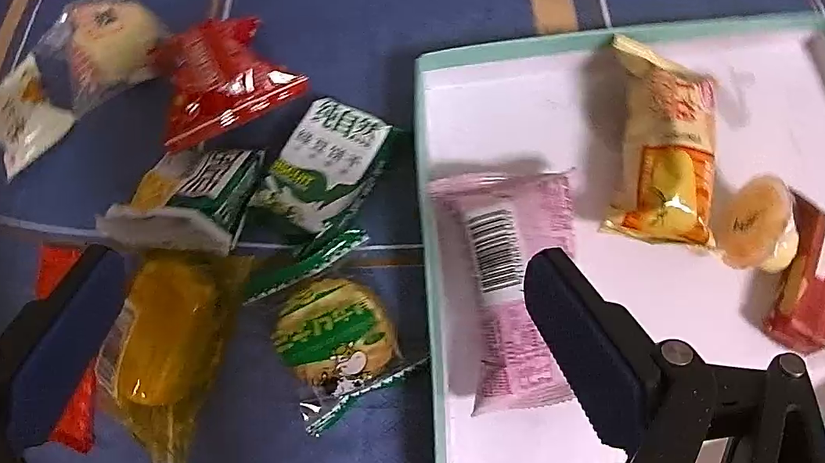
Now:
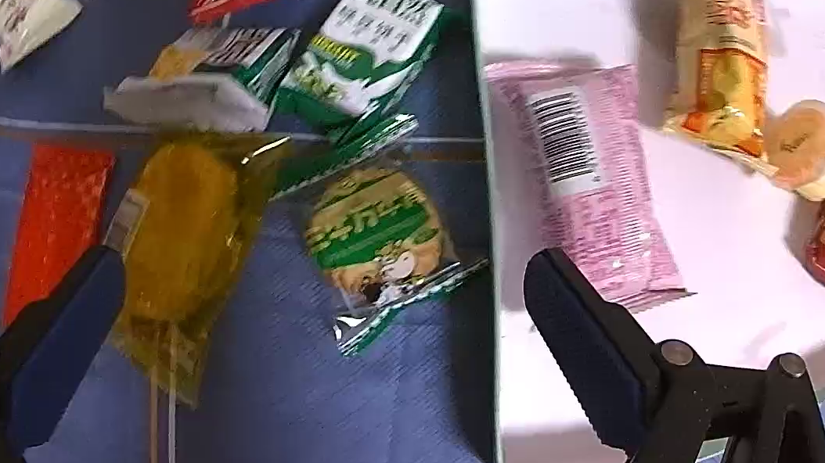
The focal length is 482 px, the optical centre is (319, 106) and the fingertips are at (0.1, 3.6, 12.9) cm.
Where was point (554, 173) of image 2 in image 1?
[487, 284]
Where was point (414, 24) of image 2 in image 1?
[364, 146]
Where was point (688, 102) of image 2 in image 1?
[629, 200]
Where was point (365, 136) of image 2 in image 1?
[322, 250]
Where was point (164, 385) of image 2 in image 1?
[163, 460]
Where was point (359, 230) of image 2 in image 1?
[318, 333]
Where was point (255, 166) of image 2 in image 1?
[227, 280]
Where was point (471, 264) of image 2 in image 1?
[416, 360]
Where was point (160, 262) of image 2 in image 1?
[152, 359]
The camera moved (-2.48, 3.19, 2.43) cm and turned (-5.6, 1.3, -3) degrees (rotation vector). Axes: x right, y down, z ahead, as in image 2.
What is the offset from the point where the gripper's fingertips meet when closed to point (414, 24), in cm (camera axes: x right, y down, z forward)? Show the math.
Same point in image 1: (364, 146)
Lens distortion: small
Without the rotation = (364, 146) rotated by (5.6, -1.3, 3) degrees = (352, 101)
Parallax in y = 101 - 24 = 77 px
Pixels from centre = 101 - 106 = -5 px
Depth = (focal length * move down - pixels from centre * move ahead) / parallax = (482 * 3.19 - (-5) * 2.43) / 77 = (1537.58 - (-12.15)) / 77 = 1549.73 / 77 = 20.1 cm
Right of the camera = (x - centre x) * depth / focal length = (414 - 319) * 20.1 / 482 = 4.0 cm
Down from the camera = (y - centre y) * depth / focal length = (24 - 106) * 20.1 / 482 = -3.4 cm
Offset = (right, down, depth) - fingertips = (4.0, -3.4, 20.1) - (0.1, 3.6, 12.9) = (3.9, -7.0, 7.2) cm
Would the fingertips close on that exact spot? no
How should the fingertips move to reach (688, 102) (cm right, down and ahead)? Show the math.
Same point in image 1: (629, 200)
Lens distortion: too large to triangulate
Depth by eye: about 15.8 cm
Right of the camera: about 15.4 cm
Down from the camera: about -0.2 cm
Offset = (right, down, depth) - fingertips = (15.4, -0.2, 15.8) - (0.1, 3.6, 12.9) = (15.3, -3.8, 2.9) cm
Would the fingertips close on that exact spot? no
